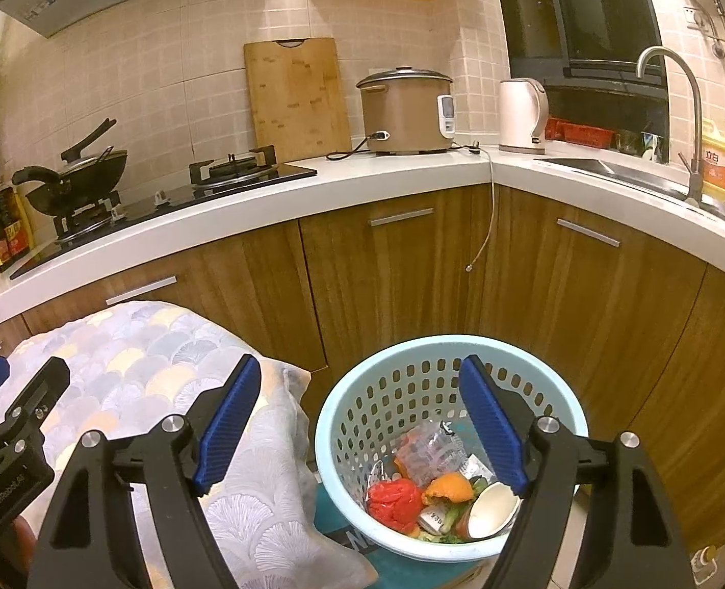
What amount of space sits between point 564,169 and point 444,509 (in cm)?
65.2

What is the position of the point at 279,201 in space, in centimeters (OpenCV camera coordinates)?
(-13.2, -14.6, 47.1)

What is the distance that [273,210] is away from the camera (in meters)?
0.47

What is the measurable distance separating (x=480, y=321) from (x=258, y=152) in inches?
29.70

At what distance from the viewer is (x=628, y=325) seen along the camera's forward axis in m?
0.42

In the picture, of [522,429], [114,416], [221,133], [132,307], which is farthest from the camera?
[221,133]

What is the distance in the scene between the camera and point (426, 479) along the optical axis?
1.188ft

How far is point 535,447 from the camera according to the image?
0.221 ft

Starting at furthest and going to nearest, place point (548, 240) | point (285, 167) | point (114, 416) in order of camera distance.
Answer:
point (285, 167), point (548, 240), point (114, 416)

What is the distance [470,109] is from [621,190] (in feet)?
2.57

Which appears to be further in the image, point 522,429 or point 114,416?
point 114,416

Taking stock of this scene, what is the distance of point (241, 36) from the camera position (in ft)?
2.31

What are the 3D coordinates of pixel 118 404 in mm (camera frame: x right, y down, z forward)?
(-251, 117, 237)

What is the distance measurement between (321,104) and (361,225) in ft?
1.99

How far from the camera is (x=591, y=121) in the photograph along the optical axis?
0.77 m

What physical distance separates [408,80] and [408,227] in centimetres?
40.5

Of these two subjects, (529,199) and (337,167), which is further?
(337,167)

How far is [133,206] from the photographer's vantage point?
619 millimetres

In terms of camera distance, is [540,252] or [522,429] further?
[540,252]

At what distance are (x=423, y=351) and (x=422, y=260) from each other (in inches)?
12.89

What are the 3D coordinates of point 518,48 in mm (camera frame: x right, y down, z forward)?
(676, -1047, 906)

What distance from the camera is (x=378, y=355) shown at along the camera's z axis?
368 mm

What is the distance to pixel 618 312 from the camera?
44.0cm
